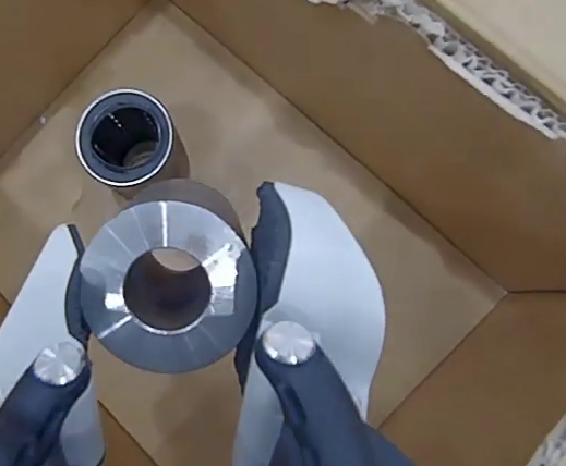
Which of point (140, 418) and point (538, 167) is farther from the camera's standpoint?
point (140, 418)

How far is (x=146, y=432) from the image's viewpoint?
0.303 metres

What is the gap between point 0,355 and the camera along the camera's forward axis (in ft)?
0.285

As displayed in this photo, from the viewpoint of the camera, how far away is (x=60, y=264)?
0.103 meters

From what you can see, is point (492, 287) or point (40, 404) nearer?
point (40, 404)

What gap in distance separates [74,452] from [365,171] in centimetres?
26.7

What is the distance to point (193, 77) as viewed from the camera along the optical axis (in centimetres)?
32.9

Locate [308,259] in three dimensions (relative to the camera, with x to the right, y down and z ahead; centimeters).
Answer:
(0.4, 0.5, 9.8)

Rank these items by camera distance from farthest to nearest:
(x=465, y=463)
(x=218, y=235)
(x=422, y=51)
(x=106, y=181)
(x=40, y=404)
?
(x=106, y=181) > (x=465, y=463) > (x=422, y=51) > (x=218, y=235) > (x=40, y=404)

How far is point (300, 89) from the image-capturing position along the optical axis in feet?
0.990

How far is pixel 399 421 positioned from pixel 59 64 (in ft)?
0.943

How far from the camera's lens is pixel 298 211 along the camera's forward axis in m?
0.110

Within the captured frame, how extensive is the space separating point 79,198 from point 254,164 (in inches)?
4.49

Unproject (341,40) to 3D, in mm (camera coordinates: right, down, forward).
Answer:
(23, -79, 220)

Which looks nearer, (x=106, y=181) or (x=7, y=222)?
(x=106, y=181)

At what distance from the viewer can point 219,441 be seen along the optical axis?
305 millimetres

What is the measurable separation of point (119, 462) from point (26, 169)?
191mm

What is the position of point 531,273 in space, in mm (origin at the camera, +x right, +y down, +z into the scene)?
(120, 20, 276)

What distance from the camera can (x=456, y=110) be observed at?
0.670ft

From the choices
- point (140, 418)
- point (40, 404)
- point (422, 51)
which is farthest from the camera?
point (140, 418)

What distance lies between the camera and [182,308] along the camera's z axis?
0.338 ft

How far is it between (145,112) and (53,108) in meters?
0.106

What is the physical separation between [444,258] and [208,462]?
0.183 meters
